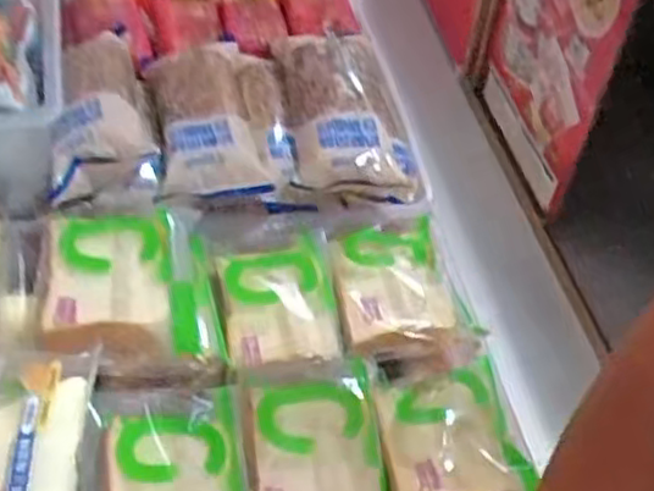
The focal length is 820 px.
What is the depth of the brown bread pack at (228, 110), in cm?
63.6
